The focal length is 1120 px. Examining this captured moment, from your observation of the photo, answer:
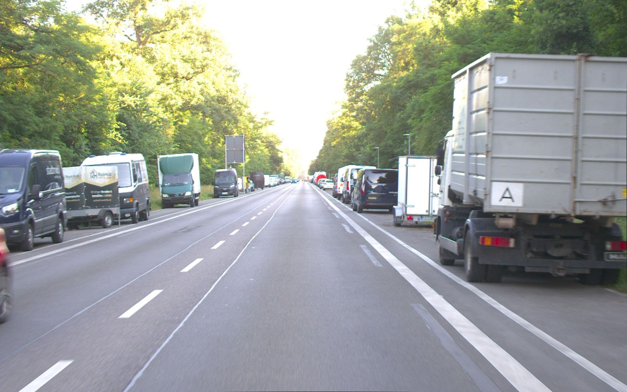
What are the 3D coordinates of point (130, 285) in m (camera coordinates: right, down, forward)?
(-2.67, 1.36, 16.48)

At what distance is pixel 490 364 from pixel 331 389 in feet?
5.77

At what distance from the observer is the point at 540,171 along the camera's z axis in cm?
1442

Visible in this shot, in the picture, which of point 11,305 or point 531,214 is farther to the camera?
point 531,214

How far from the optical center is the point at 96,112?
6586 centimetres

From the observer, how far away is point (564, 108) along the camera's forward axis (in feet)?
47.3

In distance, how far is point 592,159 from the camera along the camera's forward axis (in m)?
14.4

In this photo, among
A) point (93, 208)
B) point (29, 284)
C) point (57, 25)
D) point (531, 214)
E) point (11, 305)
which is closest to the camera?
point (11, 305)

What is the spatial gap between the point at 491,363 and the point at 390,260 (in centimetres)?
1163

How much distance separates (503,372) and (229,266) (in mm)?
11078

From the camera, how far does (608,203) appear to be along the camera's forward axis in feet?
47.4

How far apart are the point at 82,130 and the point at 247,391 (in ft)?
202

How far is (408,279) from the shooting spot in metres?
17.2

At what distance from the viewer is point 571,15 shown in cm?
3504

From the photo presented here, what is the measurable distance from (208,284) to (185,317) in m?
3.75

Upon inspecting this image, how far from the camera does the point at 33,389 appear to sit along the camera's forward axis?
8.23 meters

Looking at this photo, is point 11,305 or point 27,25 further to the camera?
point 27,25

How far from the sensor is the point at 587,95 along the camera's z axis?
47.1ft

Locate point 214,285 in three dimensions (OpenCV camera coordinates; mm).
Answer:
(-1403, 1340, 16193)

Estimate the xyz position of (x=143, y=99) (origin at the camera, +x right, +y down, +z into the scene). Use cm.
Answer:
(-1070, -585, 7126)

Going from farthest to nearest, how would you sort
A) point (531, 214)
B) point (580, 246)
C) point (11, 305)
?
point (580, 246) → point (531, 214) → point (11, 305)

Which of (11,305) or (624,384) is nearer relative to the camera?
(624,384)

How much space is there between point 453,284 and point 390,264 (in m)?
3.75
